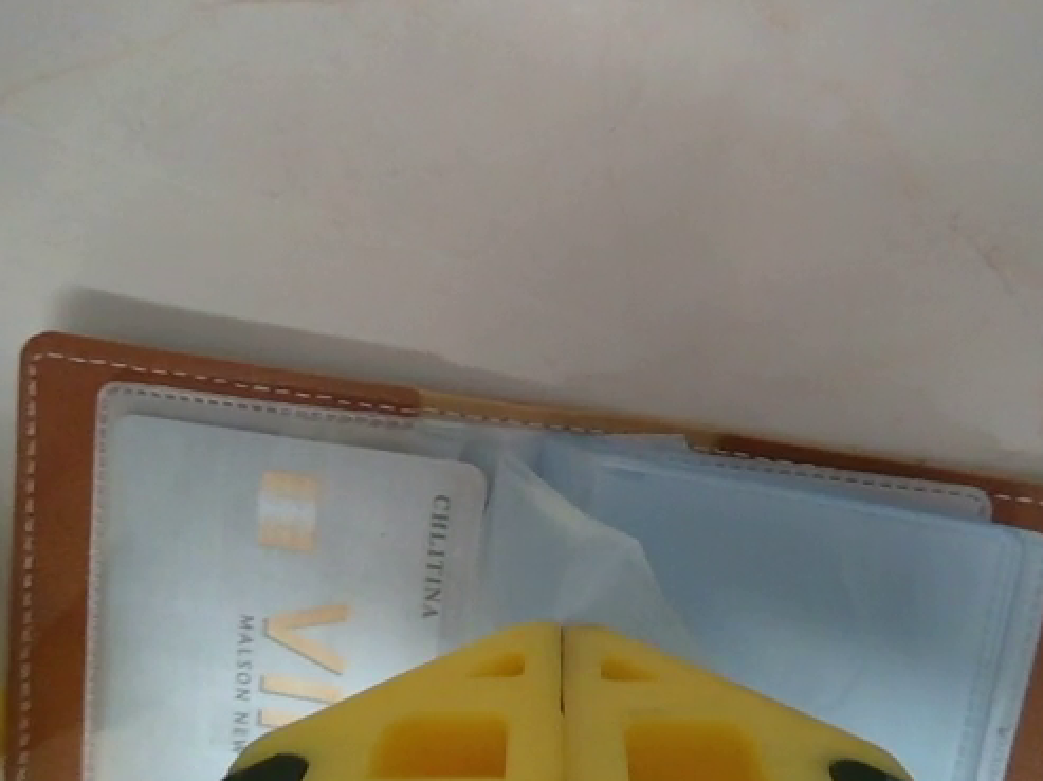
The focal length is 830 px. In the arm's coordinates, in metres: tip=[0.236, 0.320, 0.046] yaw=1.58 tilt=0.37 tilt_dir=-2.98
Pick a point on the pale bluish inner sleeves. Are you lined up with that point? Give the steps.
Pale bluish inner sleeves: at (813, 593)
Spot straight below the gripper: (573, 604)
Offset right in the image ≈ 0.033 m
Offset up in the image ≈ 0.000 m
Image right, in the arm's axes = (cos(yaw), sin(yaw)) = (cos(1.58), sin(1.58)) = (-0.009, 1.000)
Image up, in the arm's axes = (-sin(yaw), cos(yaw)) = (-1.000, -0.009)
Move = offset right × image right + offset up × image up = 0.033 × (-0.009, 1.000) + 0.000 × (-1.000, -0.009) = (0.000, 0.033) m
Goal = tip + move = (0.236, 0.320) + (0.000, 0.033) = (0.236, 0.353) m
Distance to move = √(0.000² + 0.033²) = 0.033 m
Lined up (within 0.02 m)? 0.033 ≥ 0.02, so no
